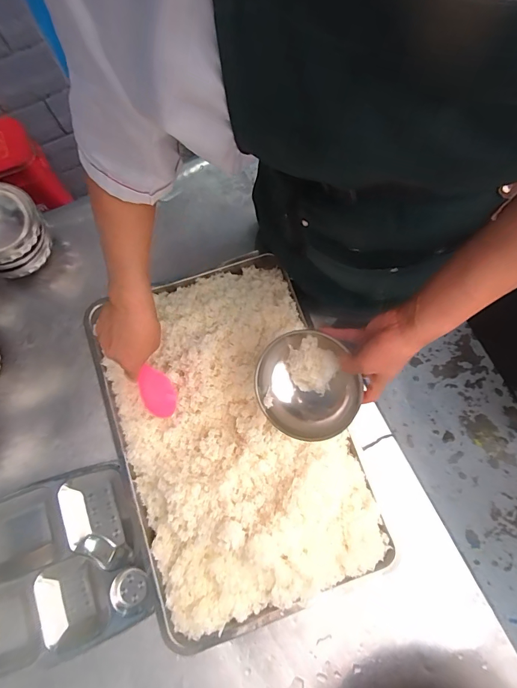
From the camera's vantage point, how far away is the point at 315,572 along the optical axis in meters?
0.562

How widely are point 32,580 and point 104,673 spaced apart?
189 mm

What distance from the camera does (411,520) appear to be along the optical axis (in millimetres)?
665

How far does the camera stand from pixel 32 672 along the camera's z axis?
1.889 ft

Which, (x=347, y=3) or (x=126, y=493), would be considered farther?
(x=126, y=493)

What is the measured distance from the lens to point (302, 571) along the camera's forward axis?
554 millimetres

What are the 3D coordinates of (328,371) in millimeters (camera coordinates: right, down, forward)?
(94, 37, 497)

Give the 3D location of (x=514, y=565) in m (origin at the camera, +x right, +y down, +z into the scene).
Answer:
(0.836, 0.724, 1.203)

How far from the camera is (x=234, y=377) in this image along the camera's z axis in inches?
24.33

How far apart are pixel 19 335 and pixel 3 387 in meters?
0.100

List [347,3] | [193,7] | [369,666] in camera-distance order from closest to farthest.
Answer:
[347,3] → [193,7] → [369,666]

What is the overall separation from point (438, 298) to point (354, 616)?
56.0cm

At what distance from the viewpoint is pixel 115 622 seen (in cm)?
56.6

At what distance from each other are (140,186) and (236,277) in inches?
13.30

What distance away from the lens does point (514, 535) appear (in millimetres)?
1224

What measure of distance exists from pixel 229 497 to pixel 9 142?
1.074 m

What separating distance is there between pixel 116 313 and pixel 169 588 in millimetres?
433

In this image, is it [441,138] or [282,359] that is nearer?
[441,138]

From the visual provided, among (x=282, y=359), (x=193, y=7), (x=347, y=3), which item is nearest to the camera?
(x=347, y=3)

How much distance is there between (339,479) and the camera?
606 millimetres

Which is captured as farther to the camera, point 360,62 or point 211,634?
point 211,634

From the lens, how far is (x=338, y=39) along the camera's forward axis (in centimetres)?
18.4

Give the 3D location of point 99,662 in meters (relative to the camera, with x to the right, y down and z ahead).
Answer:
(-0.255, 0.511, 0.591)
